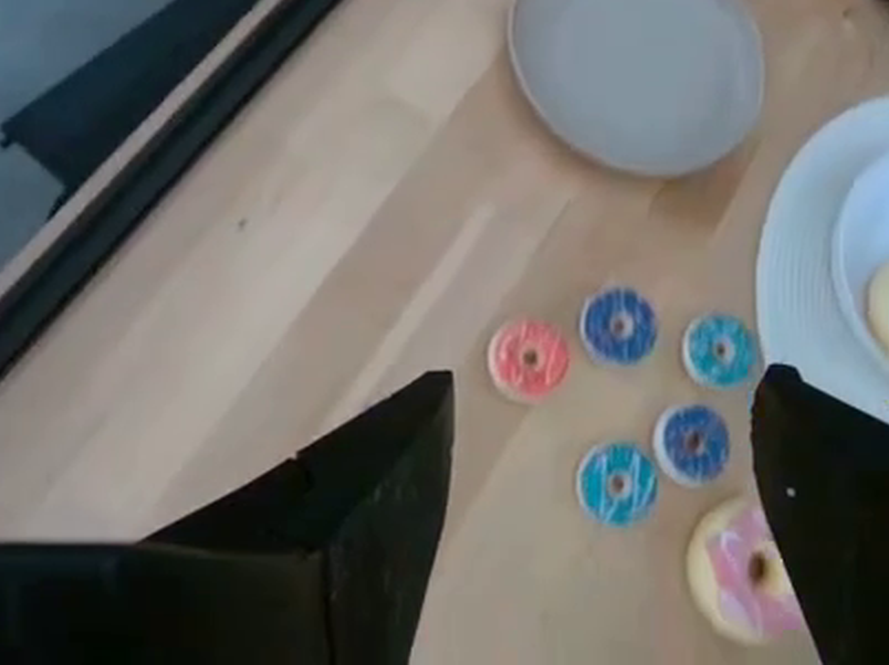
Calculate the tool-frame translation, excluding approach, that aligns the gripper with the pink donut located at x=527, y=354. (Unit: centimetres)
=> Left by 2.0 cm, down by 13.3 cm.
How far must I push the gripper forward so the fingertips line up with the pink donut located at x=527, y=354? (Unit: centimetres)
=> Around 28.7 cm.
